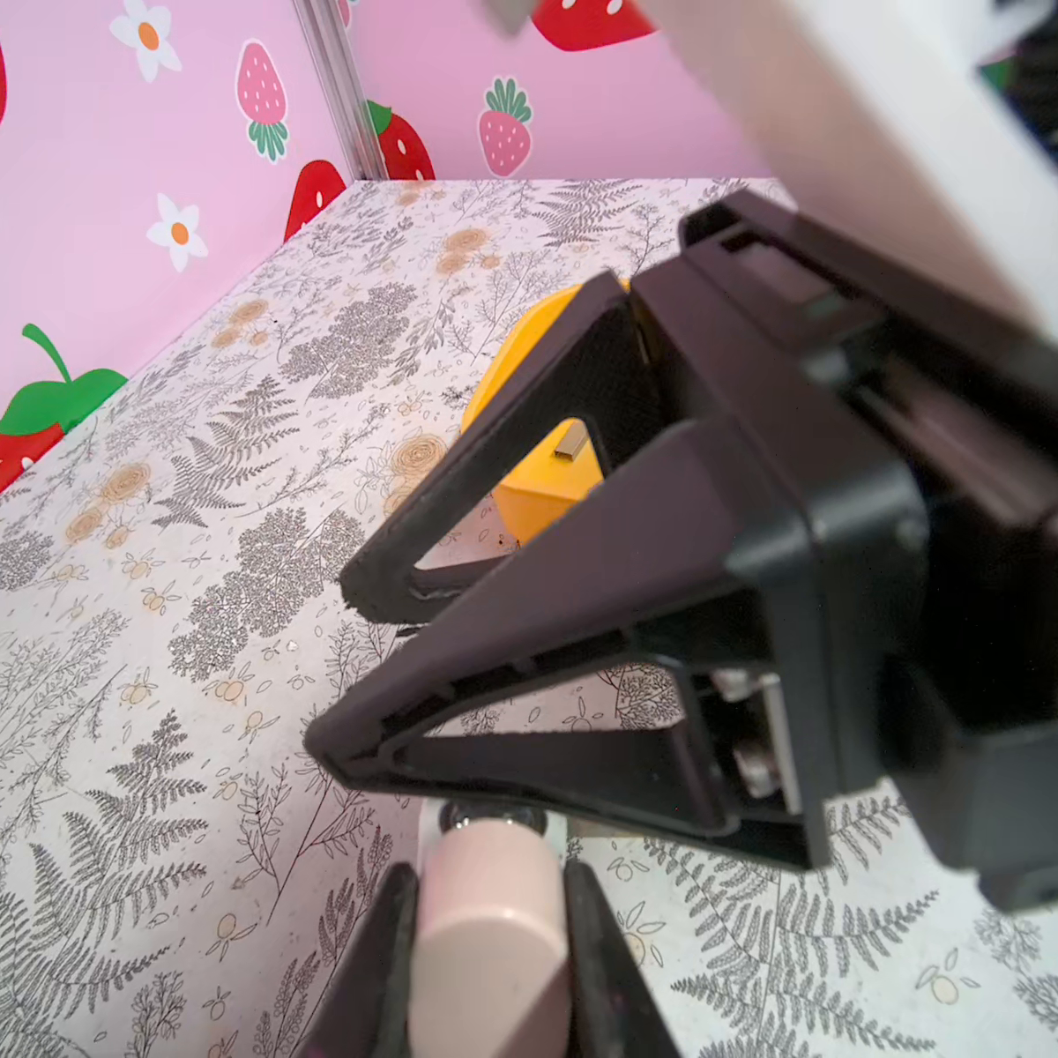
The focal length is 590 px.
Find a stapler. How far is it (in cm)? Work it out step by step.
Position in the image: (487, 944)
Edge pixels: (415, 930), (566, 930)
Apparent size = 566 - 415 = 151 px
Physical size ≈ 1.9 cm
Depth = focal length * physical size / apparent size = 590 * 1.9 / 151 = 7.4 cm
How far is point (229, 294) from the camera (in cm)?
61.4
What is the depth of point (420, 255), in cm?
57.7
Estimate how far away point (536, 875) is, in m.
0.082
